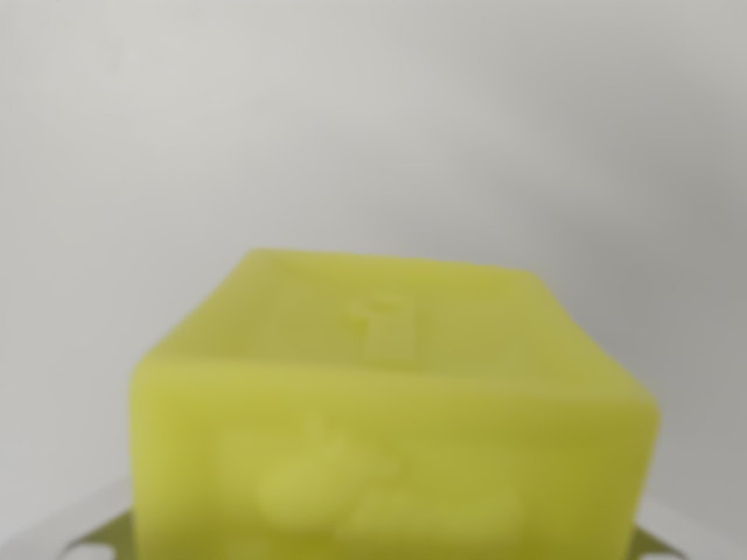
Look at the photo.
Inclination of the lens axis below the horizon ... 75°
